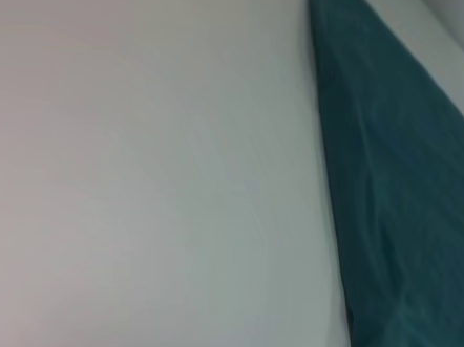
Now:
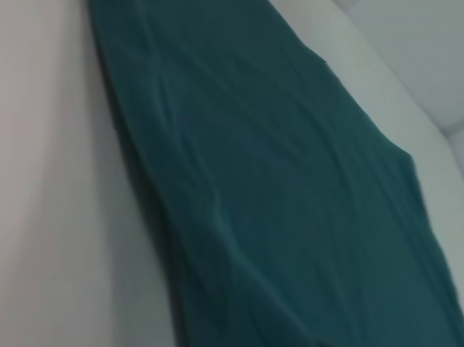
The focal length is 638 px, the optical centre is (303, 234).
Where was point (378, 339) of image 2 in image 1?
out of view
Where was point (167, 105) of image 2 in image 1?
[377, 189]
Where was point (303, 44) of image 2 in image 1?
out of view
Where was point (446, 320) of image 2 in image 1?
out of view
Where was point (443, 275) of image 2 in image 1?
out of view
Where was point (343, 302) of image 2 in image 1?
out of view
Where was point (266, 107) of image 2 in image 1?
[450, 193]
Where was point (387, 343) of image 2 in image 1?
out of view
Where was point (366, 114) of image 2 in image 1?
out of view
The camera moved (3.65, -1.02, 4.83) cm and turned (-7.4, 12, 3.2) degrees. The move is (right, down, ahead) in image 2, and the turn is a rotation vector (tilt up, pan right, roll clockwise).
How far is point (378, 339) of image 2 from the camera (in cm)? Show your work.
In image 1: out of view, so can't triangulate
Depth by eye ≈ 46.6 cm
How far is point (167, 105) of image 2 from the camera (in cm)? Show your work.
In image 1: (377, 189)
Lens distortion: small
With the camera's turn undone = (377, 189) rotated by (7.4, -12, -3.2) degrees = (238, 104)
Shift in x = 238 − 167 = 71 px
Pixels from centre = 238 − 303 = -65 px
Depth = (focal length × move right − pixels from centre × move ahead) ÷ shift = (638 × 3.65 − (-65) × 4.83) ÷ 71 = (2328.7 − (-313.95)) ÷ 71 = 2642.65 ÷ 71 = 37.2 cm
